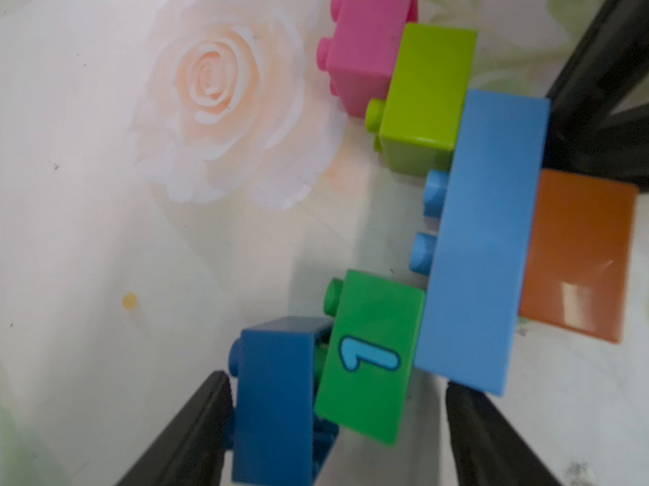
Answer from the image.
Once the picture is rotated 180 degrees, which would have the smaller top-origin y pixel value, the orange brick at (x=582, y=224) or the green brick at (x=375, y=308)? the green brick
If x-coordinates increased from the right edge toward the left edge, would the orange brick at (x=582, y=224) have a lower x-coordinate than the green brick at (x=375, y=308)? yes
Want the orange brick at (x=582, y=224) closer to the image centre? Push it from which side, left or right? right
